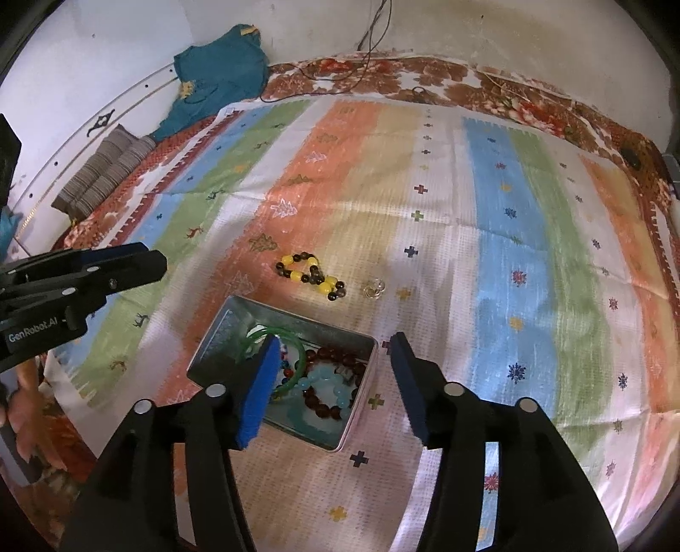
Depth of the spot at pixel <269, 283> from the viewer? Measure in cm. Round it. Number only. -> 30
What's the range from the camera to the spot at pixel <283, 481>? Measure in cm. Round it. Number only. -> 18
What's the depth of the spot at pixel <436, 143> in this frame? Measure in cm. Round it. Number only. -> 42
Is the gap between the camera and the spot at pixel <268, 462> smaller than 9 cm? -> nope
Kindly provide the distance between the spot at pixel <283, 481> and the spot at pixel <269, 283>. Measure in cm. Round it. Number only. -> 22
